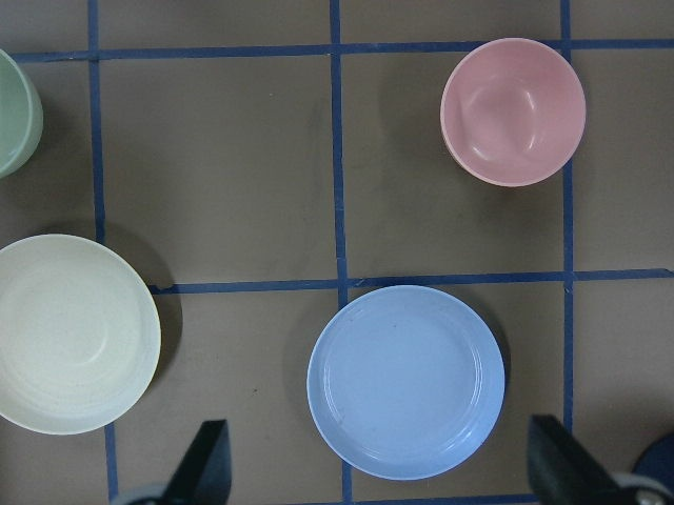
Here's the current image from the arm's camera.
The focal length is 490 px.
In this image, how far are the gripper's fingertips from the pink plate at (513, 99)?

16.9 in

